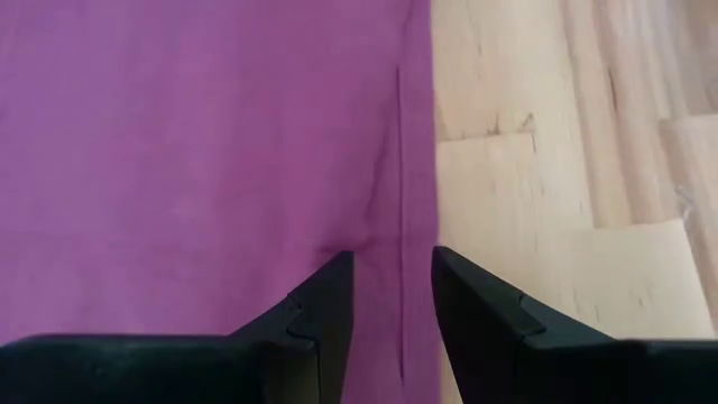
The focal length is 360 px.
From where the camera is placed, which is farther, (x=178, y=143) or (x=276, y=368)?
(x=178, y=143)

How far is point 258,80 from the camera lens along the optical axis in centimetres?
14.5

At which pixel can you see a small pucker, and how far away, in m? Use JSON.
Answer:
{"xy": [357, 241], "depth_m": 0.132}

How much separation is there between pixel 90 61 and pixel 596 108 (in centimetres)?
20.6

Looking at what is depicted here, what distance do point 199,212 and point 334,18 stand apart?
9.5cm

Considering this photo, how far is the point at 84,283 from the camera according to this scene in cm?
13.4

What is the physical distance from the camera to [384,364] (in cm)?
12.4

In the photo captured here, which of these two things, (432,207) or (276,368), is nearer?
(276,368)

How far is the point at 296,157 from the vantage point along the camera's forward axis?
13.9 cm

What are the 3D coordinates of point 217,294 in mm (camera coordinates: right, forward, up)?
(-53, 132, -32)

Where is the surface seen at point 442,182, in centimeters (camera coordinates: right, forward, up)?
(3.0, 13.7, 0.9)

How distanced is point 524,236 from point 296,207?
0.084m

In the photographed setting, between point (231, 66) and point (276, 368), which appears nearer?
point (276, 368)

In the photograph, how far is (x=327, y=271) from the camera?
0.087 metres

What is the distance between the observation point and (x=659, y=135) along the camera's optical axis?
136 mm

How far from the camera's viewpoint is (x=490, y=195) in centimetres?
13.5

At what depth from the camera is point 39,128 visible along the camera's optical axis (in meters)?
0.146

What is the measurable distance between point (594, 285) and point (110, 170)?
0.186m
